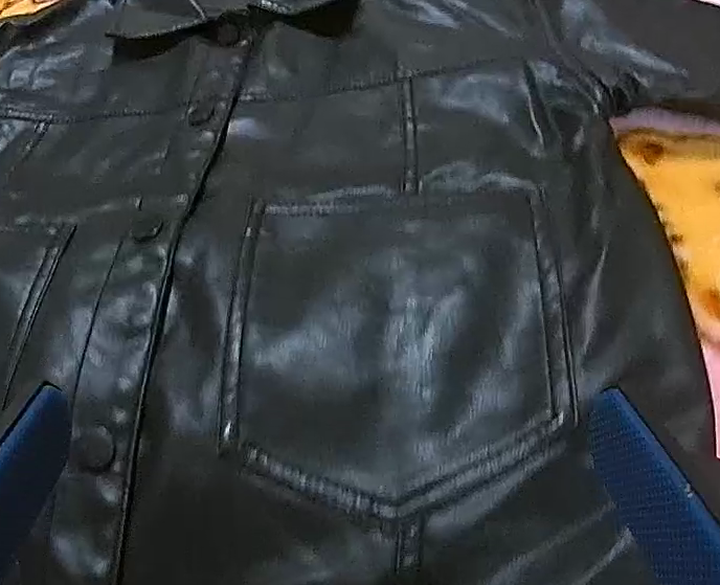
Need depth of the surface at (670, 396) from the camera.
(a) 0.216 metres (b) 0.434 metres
(a) 0.216 metres
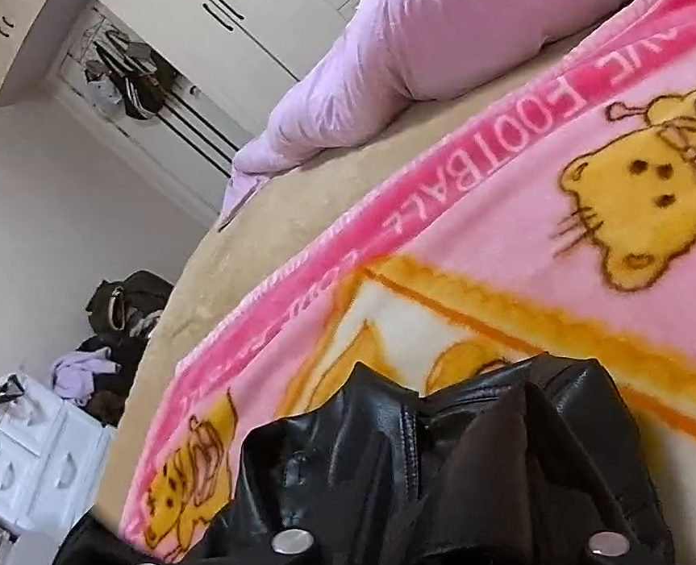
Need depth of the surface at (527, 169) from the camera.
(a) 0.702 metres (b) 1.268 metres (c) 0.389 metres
(c) 0.389 metres
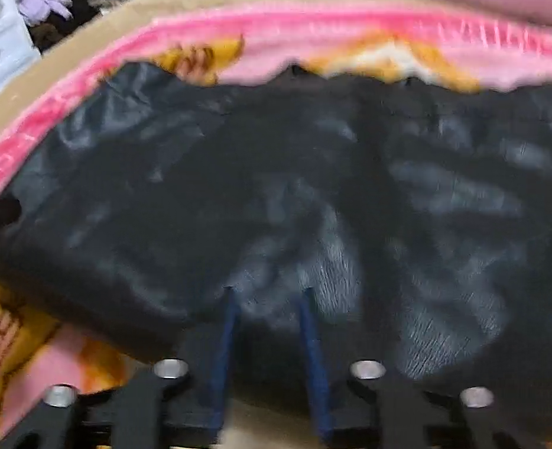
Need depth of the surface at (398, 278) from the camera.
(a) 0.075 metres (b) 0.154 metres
(b) 0.154 metres
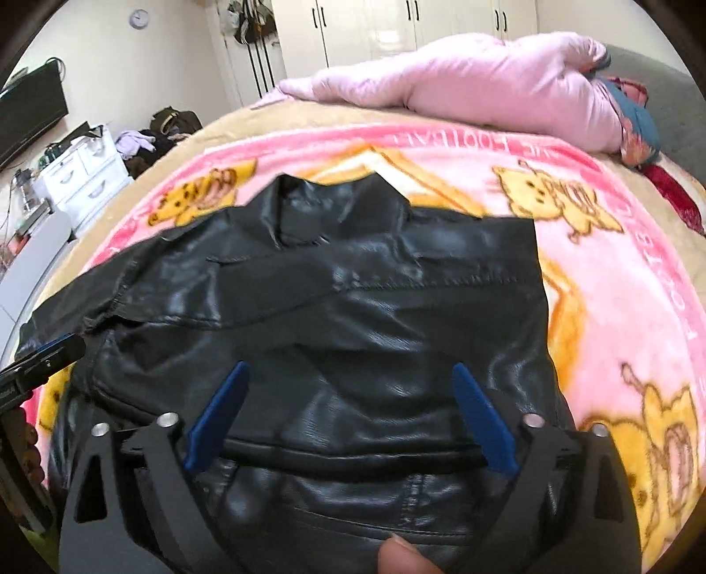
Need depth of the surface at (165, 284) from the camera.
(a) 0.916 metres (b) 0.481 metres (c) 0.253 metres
(c) 0.253 metres
